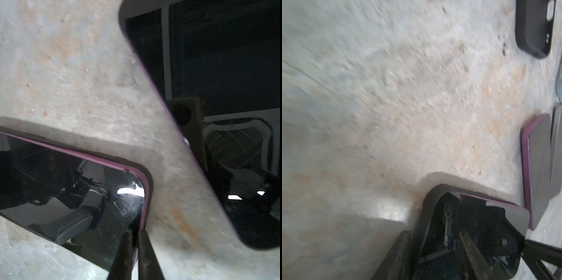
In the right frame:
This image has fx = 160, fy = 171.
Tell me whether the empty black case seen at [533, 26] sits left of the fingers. No.
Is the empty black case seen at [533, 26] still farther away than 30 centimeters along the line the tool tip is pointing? No.
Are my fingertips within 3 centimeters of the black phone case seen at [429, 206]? Yes.
